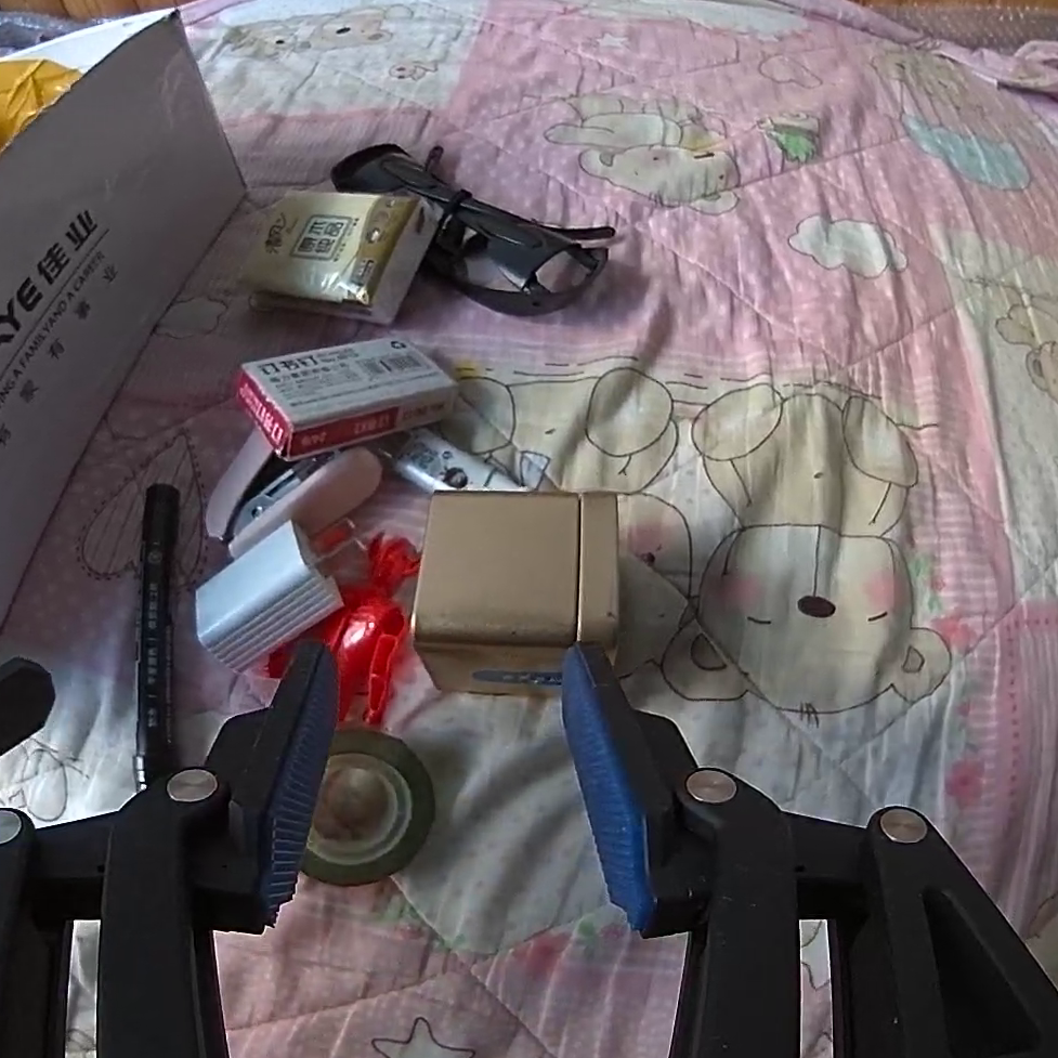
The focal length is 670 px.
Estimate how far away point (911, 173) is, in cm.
29.1
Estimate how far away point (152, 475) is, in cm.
25.4
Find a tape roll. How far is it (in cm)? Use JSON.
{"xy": [376, 792], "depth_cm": 17.4}
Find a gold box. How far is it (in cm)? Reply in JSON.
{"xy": [520, 572], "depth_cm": 16.8}
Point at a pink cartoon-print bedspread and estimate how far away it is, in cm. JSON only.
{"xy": [912, 352], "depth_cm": 23.5}
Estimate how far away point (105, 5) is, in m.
0.497
